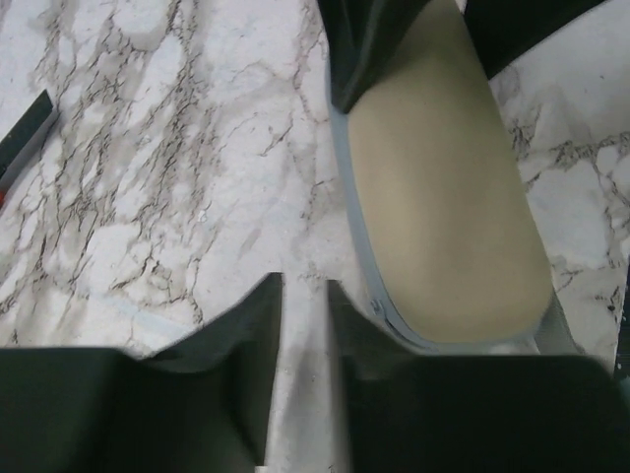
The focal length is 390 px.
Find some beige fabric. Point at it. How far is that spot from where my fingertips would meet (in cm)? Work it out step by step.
Where the fingertips would meet: at (301, 290), depth ≈ 14.9 cm
Beige fabric: at (460, 255), depth ≈ 14.4 cm
Ahead = object depth - fingertip depth = 14.4 - 14.9 = -0.5 cm
Right of the fingertips ≈ 6.0 cm
Down from the fingertips ≈ -1.3 cm
Total distance = √(ahead² + right² + down²) = √((-0.5)² + 6.0² + (-1.3)²) = 6.2 cm
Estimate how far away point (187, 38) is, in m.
0.264
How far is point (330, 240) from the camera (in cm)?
20.5
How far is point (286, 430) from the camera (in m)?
0.178
